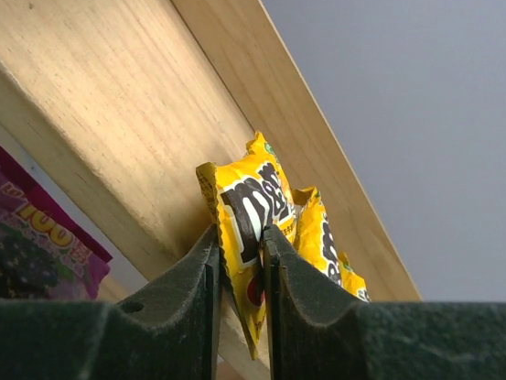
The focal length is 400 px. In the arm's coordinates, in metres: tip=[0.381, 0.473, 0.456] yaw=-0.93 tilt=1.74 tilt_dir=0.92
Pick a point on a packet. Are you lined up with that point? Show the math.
Packet: pixel (246, 189)
Going straight down, the gripper lands at: (203, 250)
Error right in the image ≈ -0.012 m (as if seen from straight overhead; perspective puts the point's pixel right of the landing spot)
Error up in the image ≈ 0.005 m
Image right, in the arm's axes = (cos(yaw), sin(yaw)) = (cos(-0.93), sin(-0.93)) = (0.598, -0.802)
Image up, in the arm's axes = (-sin(yaw), cos(yaw)) = (0.802, 0.598)
Move = error right × image right + error up × image up = -0.012 × (0.598, -0.802) + 0.005 × (0.802, 0.598) = (-0.003, 0.013) m
Target = tip + move = (0.381, 0.473) + (-0.003, 0.013) = (0.378, 0.486) m
Length of the move = √((-0.003)² + 0.013²) = 0.013 m
Lined up (within 0.02 m)? 0.013 < 0.02, so yes
